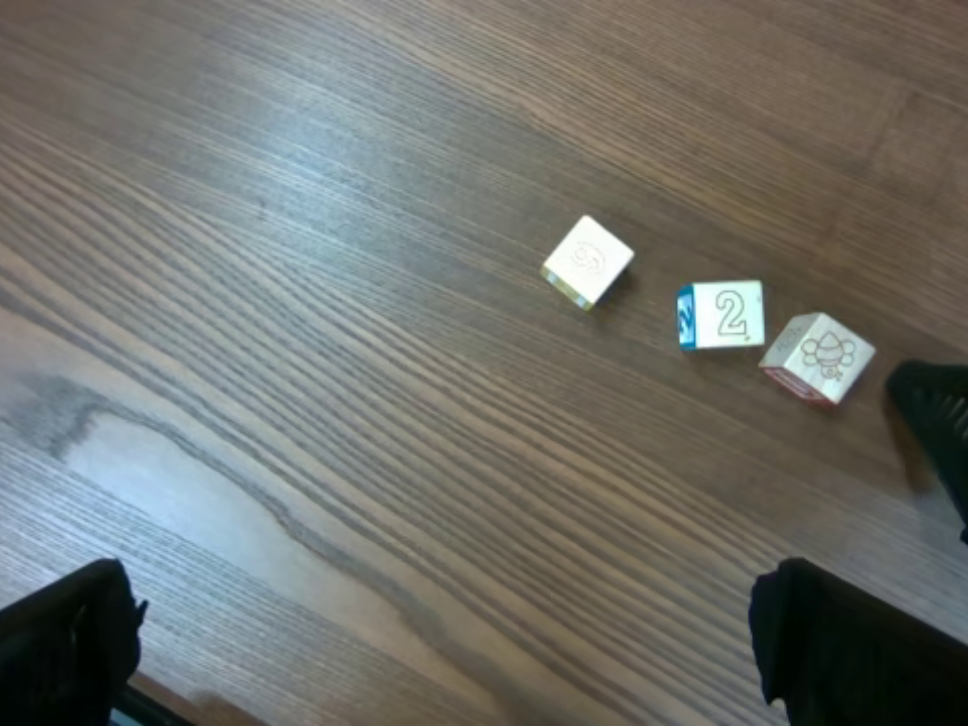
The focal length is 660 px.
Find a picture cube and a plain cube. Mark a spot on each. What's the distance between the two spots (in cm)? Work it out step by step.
Picture cube: pixel (819, 355), depth ≈ 28.7 cm
Plain cube: pixel (589, 259), depth ≈ 29.6 cm
Offset across the image ≈ 10.9 cm
Depth offset = 29.6 - 28.7 = 0.9 cm
Total distance = √(offset across the image² + depth offset²) = √(10.9² + 0.9²) = 10.9 cm
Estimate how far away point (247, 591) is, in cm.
33.5
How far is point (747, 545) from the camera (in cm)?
31.7
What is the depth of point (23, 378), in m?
0.347
